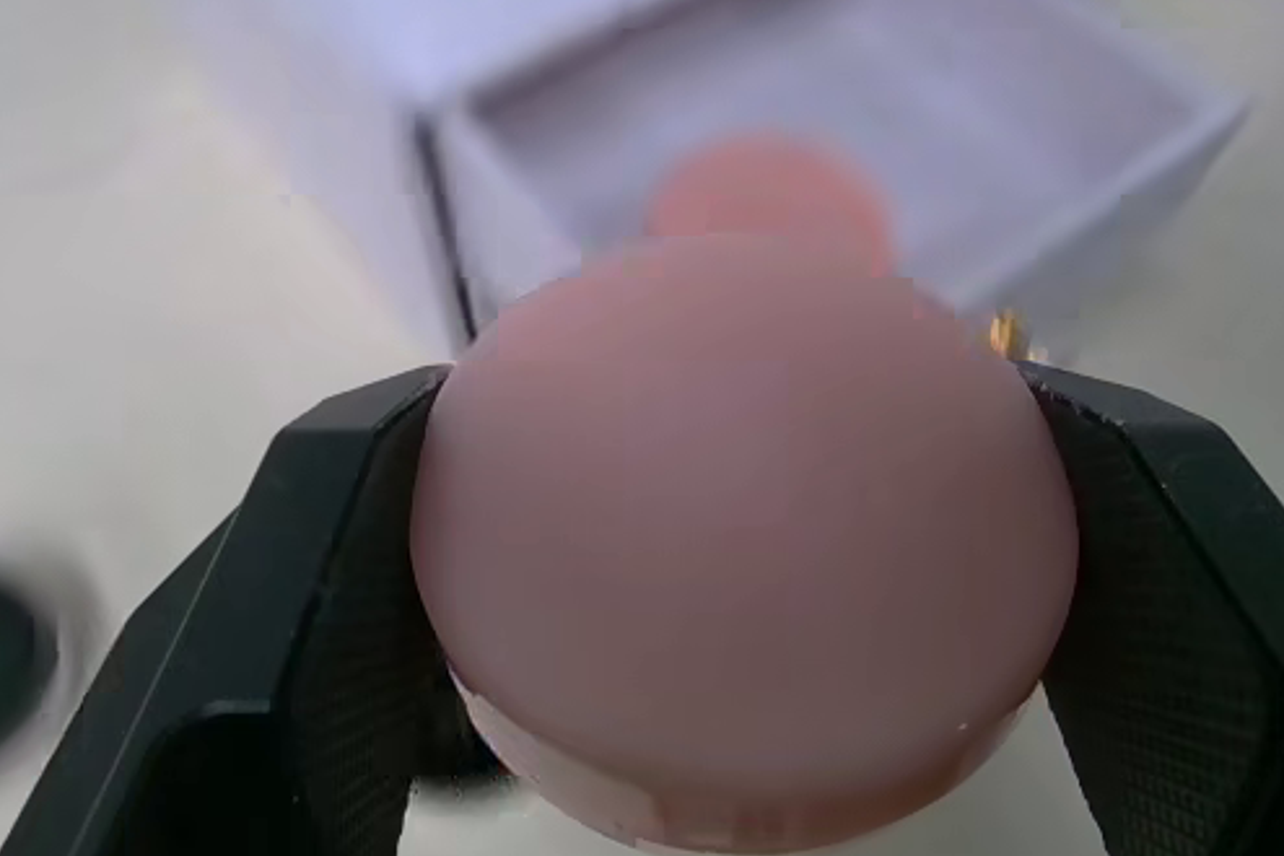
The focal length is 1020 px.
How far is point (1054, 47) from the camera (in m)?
0.243
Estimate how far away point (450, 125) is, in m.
0.213
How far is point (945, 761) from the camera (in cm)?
7.1
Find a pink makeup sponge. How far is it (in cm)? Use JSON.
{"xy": [745, 533], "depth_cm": 7.9}
